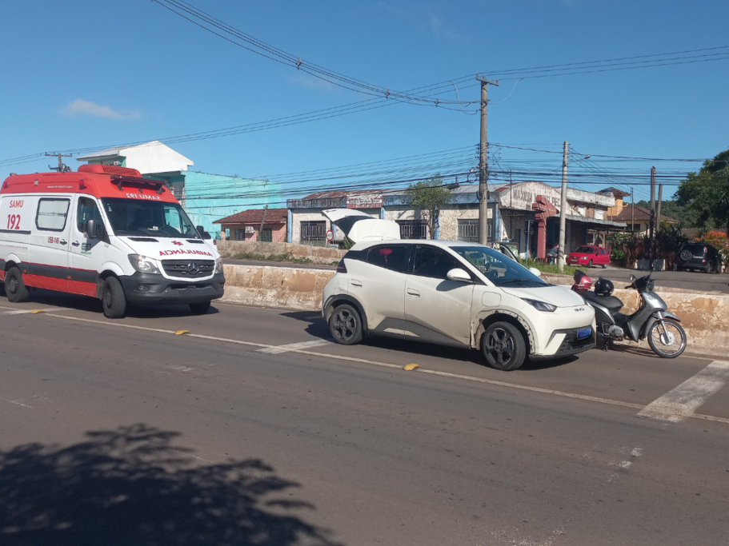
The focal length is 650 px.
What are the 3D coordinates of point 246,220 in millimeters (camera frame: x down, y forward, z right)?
(-4504, 55734, -10023)

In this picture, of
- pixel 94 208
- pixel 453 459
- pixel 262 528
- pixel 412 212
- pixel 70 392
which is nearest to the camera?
pixel 262 528

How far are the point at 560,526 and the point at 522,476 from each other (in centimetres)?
79

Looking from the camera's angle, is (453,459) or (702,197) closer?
(453,459)

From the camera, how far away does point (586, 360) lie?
910 centimetres

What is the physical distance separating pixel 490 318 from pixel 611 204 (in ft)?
167

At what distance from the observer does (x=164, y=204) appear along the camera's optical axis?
13.2 m

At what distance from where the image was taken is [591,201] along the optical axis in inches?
2023

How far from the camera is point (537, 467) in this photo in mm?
4917

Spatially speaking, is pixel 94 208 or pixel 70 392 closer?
pixel 70 392

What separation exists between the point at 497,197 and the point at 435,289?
106 feet

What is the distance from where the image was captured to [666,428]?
5.93 meters

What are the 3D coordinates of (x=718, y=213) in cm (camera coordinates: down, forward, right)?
(-324, 3523, 1938)

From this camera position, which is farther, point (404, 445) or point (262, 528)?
point (404, 445)

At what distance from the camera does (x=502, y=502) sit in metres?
4.28

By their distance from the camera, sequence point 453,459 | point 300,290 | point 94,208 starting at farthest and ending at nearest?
point 300,290 > point 94,208 > point 453,459

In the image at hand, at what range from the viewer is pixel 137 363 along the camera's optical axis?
842 cm

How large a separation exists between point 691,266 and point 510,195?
12617 mm

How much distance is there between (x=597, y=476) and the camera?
15.6 feet

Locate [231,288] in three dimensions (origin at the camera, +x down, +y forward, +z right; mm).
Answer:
(401, 16364, -3322)

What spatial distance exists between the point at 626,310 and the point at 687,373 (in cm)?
243

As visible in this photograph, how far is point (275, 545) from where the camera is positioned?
367 cm

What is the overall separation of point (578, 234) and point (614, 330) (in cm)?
4296
